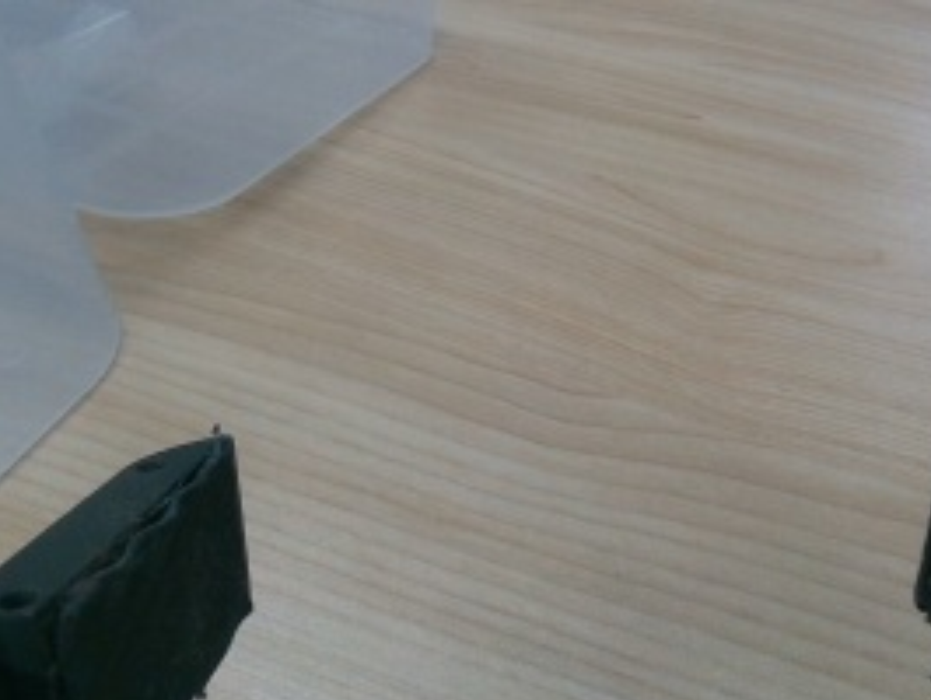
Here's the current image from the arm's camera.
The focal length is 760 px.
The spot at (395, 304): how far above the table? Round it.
~0.00 metres
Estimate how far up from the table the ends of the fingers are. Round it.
~0.06 metres
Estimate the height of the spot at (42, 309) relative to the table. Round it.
~0.02 metres
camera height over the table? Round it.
~0.15 metres
